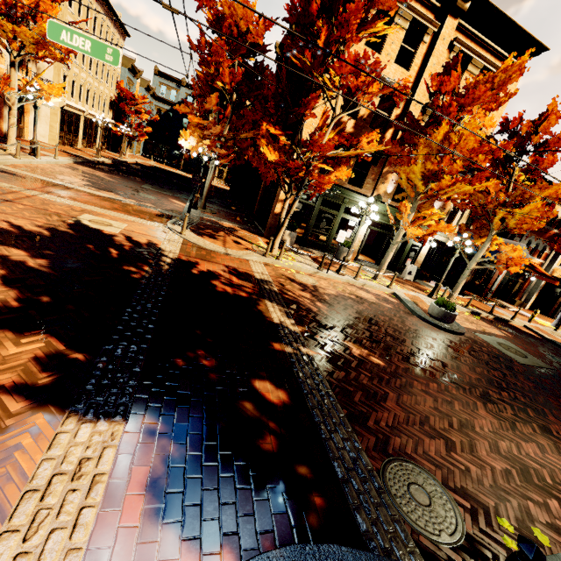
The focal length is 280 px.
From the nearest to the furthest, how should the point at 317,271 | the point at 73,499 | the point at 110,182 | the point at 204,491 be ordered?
the point at 73,499, the point at 204,491, the point at 317,271, the point at 110,182

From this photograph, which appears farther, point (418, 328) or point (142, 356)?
point (418, 328)

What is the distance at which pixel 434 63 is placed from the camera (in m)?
14.2

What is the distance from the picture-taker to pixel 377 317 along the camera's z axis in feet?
31.5

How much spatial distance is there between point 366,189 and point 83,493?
665 inches

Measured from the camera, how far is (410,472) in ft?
12.7

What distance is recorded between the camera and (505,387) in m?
7.63

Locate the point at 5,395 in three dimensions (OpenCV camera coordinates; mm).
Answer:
(-2987, 1253, 3049)

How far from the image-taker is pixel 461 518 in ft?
11.3

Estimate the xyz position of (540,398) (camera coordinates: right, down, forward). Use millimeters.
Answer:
(7170, 3252, 7738)

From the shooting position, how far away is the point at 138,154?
1960 inches

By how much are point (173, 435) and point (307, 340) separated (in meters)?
3.73

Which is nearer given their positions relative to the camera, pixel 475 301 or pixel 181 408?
pixel 181 408

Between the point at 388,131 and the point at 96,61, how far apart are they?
30.0m

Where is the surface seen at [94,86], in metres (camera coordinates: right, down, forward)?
(-18.70, -19.49, 28.16)

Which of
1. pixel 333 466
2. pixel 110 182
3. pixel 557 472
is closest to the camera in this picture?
pixel 333 466

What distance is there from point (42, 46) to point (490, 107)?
66.3 feet

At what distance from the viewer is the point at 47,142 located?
23516 mm

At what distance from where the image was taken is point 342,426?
14.0 ft

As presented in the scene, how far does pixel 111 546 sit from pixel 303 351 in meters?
4.20

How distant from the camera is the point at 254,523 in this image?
8.80ft

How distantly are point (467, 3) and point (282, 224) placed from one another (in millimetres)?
13848

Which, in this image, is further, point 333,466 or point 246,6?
point 246,6
